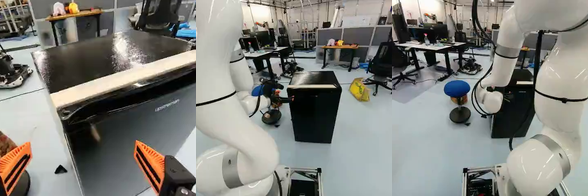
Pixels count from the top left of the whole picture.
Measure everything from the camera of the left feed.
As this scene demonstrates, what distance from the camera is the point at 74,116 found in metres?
0.209

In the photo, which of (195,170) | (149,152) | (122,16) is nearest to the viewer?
(149,152)

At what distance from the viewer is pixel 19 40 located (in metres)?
4.349

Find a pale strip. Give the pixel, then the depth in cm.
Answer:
[131,78], 28.5 cm

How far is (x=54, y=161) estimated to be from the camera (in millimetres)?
930

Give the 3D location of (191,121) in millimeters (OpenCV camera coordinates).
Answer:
(300, 80, 456)

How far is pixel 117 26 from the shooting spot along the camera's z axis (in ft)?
10.476

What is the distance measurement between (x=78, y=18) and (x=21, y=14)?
3.408 m

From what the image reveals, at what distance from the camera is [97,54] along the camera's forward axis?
415mm

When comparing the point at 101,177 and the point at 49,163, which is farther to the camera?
the point at 49,163

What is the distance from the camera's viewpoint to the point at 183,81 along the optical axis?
308 mm

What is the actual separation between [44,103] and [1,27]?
425.2cm

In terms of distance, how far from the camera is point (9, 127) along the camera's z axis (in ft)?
4.076

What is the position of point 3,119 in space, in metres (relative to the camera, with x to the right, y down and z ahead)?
(-1.060, 0.237, 1.335)

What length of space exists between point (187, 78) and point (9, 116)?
1618 millimetres

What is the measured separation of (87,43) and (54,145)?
2.878 feet

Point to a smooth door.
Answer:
[142,138]

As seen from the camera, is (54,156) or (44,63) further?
(54,156)

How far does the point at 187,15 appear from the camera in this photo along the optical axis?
10.997 ft
